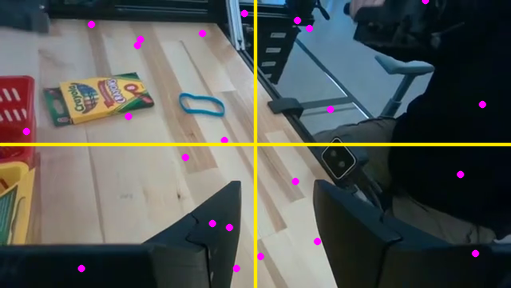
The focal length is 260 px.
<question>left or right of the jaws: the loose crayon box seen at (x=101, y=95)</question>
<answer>left</answer>
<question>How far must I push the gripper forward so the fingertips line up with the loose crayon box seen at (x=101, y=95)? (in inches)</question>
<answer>9.5 inches</answer>
